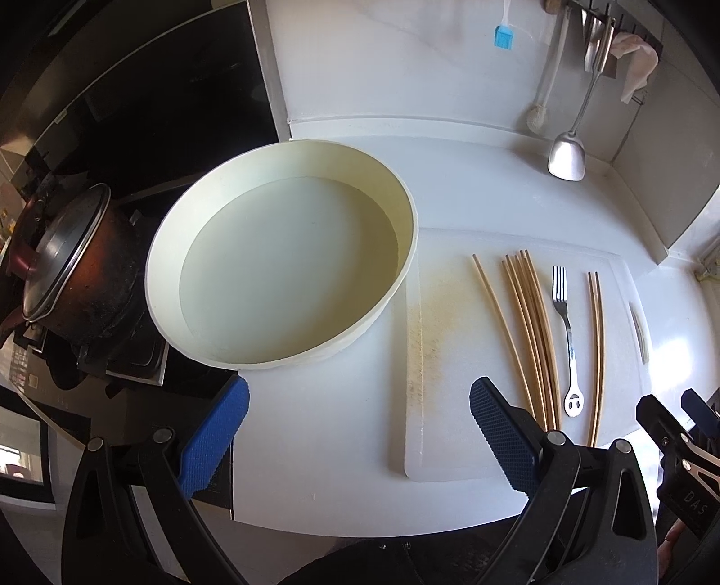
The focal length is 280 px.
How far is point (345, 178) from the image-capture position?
335mm

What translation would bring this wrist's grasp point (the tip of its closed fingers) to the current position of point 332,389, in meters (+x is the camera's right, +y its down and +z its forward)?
(-0.026, 0.049, 0.120)

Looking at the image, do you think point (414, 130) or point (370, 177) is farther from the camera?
point (414, 130)

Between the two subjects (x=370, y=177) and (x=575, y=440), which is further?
(x=370, y=177)

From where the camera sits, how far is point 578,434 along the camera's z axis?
0.655 feet

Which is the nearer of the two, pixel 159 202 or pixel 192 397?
pixel 192 397

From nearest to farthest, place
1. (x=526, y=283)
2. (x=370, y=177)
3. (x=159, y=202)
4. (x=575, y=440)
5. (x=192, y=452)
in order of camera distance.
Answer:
(x=192, y=452) < (x=575, y=440) < (x=526, y=283) < (x=370, y=177) < (x=159, y=202)

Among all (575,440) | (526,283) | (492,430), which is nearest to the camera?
(492,430)

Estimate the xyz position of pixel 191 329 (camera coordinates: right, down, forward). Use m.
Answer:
(-0.180, 0.030, 0.256)

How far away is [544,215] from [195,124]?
0.58 meters

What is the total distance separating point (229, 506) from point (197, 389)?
13.1cm

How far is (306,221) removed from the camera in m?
0.32

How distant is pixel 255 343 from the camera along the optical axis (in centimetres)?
24.9

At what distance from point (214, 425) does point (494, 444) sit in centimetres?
9.8

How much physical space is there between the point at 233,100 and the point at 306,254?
0.28 meters

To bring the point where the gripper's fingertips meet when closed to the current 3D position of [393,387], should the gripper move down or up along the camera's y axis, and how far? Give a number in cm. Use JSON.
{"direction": "down", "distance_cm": 4.6}

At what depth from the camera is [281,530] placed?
187 millimetres

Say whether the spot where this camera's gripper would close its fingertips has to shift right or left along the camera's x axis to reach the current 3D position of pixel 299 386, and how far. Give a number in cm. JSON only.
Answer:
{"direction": "left", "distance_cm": 5.7}

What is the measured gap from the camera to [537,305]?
0.858 ft

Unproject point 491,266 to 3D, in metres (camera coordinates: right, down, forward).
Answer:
(0.153, -0.040, 0.295)

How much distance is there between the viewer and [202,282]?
0.28 metres

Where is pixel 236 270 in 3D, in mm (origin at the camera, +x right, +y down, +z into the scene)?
(-138, -34, 287)

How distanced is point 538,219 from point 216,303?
1.477ft

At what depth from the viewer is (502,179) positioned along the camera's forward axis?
38.4 centimetres

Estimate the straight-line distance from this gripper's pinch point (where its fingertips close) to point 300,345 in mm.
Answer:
129

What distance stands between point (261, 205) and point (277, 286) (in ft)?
0.43

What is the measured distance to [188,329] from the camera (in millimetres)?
254
